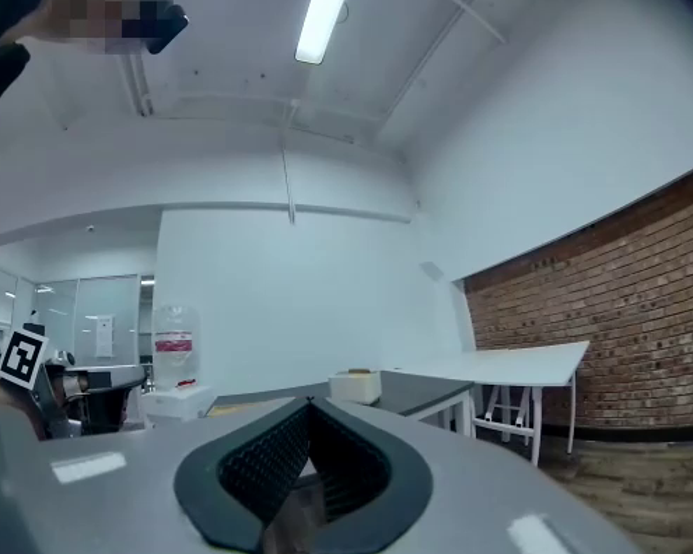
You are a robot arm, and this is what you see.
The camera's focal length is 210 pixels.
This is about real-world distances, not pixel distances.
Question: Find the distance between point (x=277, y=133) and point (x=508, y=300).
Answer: The vector from point (x=277, y=133) to point (x=508, y=300) has a length of 237.0 cm.

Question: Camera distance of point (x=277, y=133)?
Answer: Along the camera's viewing axis, point (x=277, y=133) is 173.6 cm out.

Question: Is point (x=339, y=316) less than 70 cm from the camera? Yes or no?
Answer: No

